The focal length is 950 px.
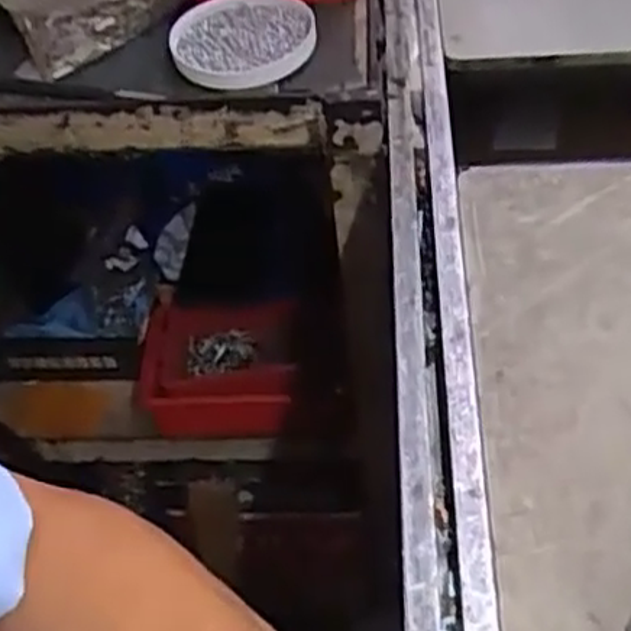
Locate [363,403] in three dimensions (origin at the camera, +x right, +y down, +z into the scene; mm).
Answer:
(44, 79, 872)

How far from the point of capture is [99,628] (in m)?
0.29

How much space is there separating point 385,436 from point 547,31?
0.40 meters

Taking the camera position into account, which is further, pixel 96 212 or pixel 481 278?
pixel 96 212

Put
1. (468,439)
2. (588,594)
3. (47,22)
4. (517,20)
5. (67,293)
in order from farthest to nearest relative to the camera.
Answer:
(67,293)
(517,20)
(47,22)
(468,439)
(588,594)

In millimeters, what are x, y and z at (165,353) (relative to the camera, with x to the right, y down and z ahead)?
(-145, 37, 924)

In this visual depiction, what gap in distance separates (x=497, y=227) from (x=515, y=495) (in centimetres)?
16.4

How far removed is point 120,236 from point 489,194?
546 millimetres

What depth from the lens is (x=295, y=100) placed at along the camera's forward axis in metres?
0.60

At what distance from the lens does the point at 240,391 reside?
2.832ft

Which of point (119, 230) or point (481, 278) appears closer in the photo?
point (481, 278)

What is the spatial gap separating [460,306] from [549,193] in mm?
98

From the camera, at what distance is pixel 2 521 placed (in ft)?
1.00

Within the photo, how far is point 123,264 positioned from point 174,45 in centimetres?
38.1

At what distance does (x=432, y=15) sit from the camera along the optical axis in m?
0.67

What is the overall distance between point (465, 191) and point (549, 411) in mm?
152

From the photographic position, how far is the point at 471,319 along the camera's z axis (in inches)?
19.57

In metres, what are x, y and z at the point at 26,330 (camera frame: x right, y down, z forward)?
(-0.283, 0.014, 0.933)

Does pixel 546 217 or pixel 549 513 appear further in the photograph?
pixel 546 217

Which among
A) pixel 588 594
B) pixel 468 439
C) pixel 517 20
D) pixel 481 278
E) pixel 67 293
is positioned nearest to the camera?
pixel 588 594

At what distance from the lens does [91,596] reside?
0.993ft

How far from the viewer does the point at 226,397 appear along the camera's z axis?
0.87 metres

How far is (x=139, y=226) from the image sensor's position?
3.329ft
